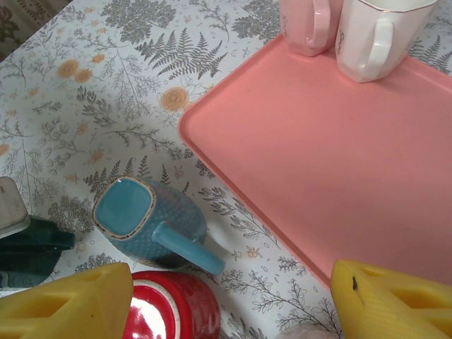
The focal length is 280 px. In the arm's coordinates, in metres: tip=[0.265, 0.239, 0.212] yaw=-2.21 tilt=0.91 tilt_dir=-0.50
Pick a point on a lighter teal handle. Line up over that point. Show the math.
Lighter teal handle: pixel (165, 236)
Going straight down, the gripper lands at: (266, 293)
Error right in the image ~ -0.072 m
Error up in the image ~ 0.040 m
Image right, in the arm's axes = (cos(yaw), sin(yaw)) = (cos(-2.21), sin(-2.21)) = (-0.597, -0.803)
Image up, in the arm's axes = (-sin(yaw), cos(yaw)) = (0.803, -0.597)
Move = error right * image right + error up * image up = -0.072 * (-0.597, -0.803) + 0.040 * (0.803, -0.597) = (0.075, 0.034) m
New position = tip + move = (0.265, 0.239) + (0.075, 0.034) = (0.340, 0.273) m
Distance to move = sqrt(0.075**2 + 0.034**2) = 0.082 m
Already lined up (within 0.02 m)? 0.082 >= 0.02, so no
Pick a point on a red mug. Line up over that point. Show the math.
Red mug: pixel (173, 305)
Going straight down, the gripper lands at: (266, 293)
Error right in the image ~ -0.063 m
Error up in the image ~ -0.009 m
Image right, in the arm's axes = (cos(yaw), sin(yaw)) = (cos(-2.21), sin(-2.21)) = (-0.597, -0.803)
Image up, in the arm's axes = (-sin(yaw), cos(yaw)) = (0.803, -0.597)
Move = error right * image right + error up * image up = -0.063 * (-0.597, -0.803) + (-0.009) * (0.803, -0.597) = (0.030, 0.056) m
New position = tip + move = (0.265, 0.239) + (0.030, 0.056) = (0.295, 0.295) m
Distance to move = sqrt(0.030**2 + 0.056**2) = 0.064 m
Already lined up (within 0.02 m)? 0.064 >= 0.02, so no
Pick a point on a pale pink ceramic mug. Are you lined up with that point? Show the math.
Pale pink ceramic mug: pixel (304, 37)
Going straight down, the gripper lands at: (266, 293)
Error right in the image ~ 0.069 m
Error up in the image ~ 0.278 m
Image right, in the arm's axes = (cos(yaw), sin(yaw)) = (cos(-2.21), sin(-2.21)) = (-0.597, -0.803)
Image up, in the arm's axes = (-sin(yaw), cos(yaw)) = (0.803, -0.597)
Move = error right * image right + error up * image up = 0.069 * (-0.597, -0.803) + 0.278 * (0.803, -0.597) = (0.182, -0.221) m
New position = tip + move = (0.265, 0.239) + (0.182, -0.221) = (0.447, 0.018) m
Distance to move = sqrt(0.182**2 + (-0.221)**2) = 0.286 m
Lined up (within 0.02 m)? 0.286 >= 0.02, so no
